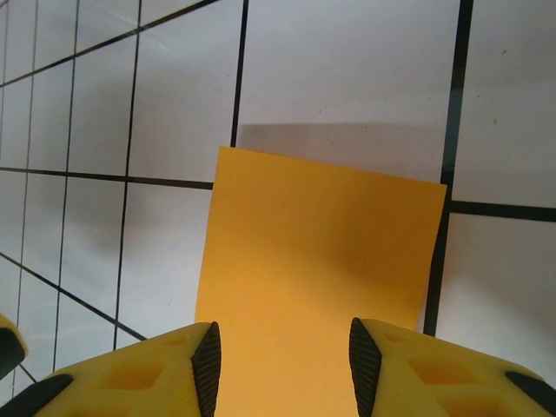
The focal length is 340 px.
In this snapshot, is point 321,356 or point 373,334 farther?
point 321,356

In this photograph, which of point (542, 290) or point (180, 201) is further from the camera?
point (180, 201)

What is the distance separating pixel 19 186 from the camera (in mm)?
369

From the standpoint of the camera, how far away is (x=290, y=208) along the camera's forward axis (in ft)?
0.44

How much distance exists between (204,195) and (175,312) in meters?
0.07

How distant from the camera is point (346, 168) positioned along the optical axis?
120mm

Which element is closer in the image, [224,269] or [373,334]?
[373,334]

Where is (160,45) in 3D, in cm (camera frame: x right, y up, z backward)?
(-7.3, 10.4, -21.2)

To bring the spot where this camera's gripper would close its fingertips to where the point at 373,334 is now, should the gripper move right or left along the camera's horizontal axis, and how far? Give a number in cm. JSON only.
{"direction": "right", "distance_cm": 2.0}

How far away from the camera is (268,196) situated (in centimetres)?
14.0

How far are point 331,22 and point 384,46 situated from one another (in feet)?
0.09

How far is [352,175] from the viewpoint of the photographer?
0.389 ft

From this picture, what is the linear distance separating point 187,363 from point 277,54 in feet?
0.44

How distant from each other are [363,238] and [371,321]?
3.6cm

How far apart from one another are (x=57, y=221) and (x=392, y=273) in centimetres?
30.2

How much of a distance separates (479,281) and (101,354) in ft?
0.83

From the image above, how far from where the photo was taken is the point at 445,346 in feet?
0.24

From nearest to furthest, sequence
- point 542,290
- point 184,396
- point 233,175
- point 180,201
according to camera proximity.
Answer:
point 184,396, point 542,290, point 233,175, point 180,201

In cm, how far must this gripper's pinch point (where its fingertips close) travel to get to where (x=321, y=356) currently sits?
4.4

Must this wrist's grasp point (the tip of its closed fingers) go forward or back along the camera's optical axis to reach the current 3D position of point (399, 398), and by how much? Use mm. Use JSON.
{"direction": "back", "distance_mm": 35}

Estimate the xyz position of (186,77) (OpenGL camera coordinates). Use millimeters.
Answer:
(-52, 77, -195)

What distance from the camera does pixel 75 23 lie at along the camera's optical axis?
290 millimetres

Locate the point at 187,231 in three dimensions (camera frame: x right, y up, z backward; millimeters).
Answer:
(-50, -11, -191)

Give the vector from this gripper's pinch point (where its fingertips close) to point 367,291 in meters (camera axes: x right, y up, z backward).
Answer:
(0.029, 0.007, -0.025)

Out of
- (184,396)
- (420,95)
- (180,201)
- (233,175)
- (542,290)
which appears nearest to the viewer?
(184,396)

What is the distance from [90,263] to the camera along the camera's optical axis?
0.26 meters

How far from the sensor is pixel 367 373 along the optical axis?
78 mm
